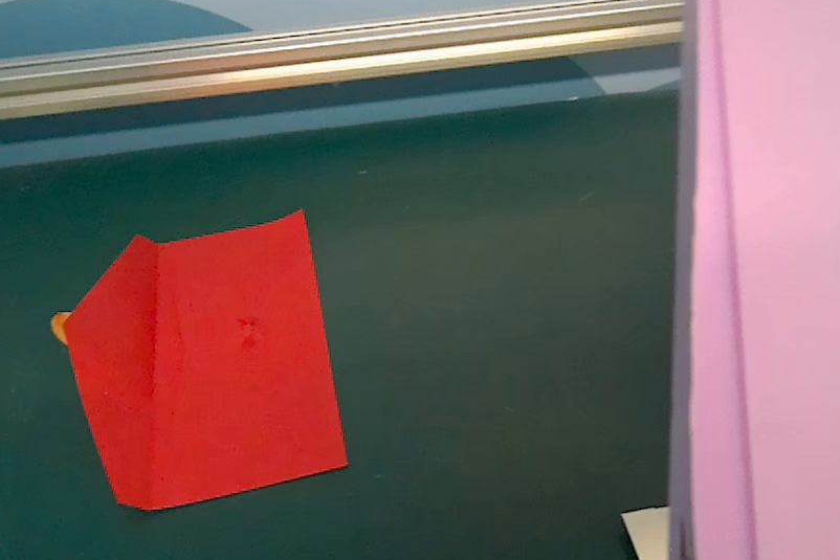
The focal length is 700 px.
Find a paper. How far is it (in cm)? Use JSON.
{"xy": [199, 339], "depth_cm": 45.2}
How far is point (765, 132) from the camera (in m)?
0.109
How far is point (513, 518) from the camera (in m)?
0.367
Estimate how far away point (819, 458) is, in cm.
10.6
